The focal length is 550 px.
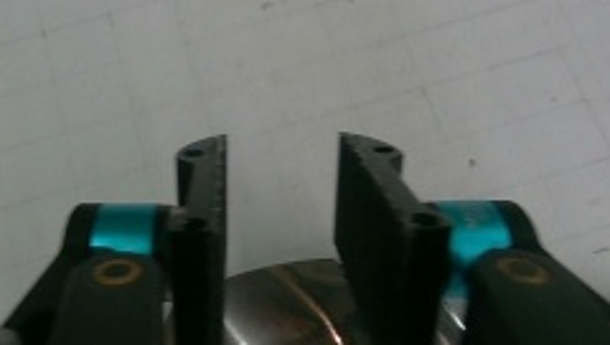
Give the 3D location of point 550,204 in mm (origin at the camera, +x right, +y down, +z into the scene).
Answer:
(73, 9, 179)

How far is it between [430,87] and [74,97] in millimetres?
116

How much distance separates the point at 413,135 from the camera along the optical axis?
18.0 centimetres

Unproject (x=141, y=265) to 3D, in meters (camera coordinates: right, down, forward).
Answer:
(-0.021, 0.012, 0.069)

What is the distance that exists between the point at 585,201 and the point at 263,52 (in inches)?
4.31

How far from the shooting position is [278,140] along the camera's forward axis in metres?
0.18

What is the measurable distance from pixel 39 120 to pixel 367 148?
120 millimetres

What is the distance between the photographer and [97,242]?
0.08 meters

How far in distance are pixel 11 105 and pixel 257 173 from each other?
85 mm

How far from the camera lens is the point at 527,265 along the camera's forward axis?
0.07m

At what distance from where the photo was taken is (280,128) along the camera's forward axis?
17.7 cm

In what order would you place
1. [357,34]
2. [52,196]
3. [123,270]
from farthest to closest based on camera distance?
[357,34], [52,196], [123,270]

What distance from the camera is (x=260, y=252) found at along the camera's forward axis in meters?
0.17

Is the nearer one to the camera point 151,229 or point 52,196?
point 151,229

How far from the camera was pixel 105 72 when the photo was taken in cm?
17.6

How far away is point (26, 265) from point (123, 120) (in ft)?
0.18

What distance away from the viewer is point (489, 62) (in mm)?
188

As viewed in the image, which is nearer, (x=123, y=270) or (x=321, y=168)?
(x=123, y=270)

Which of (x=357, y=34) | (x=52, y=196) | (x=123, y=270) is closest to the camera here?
(x=123, y=270)

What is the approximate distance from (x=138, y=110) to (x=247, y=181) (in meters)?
0.04

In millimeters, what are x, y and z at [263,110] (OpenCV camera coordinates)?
(-14, -20, 178)

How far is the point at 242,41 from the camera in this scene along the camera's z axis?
183mm
